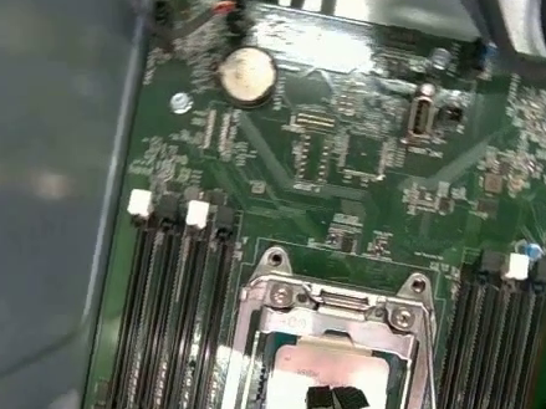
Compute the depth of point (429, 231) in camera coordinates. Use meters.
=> ~0.187 meters
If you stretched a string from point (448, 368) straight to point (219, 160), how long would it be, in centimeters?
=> ~11.8 centimeters
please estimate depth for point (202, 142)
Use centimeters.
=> ~19.1 centimeters
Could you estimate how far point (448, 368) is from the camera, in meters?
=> ~0.183 meters
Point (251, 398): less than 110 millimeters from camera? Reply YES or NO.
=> NO
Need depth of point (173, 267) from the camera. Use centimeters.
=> ~18.8 centimeters
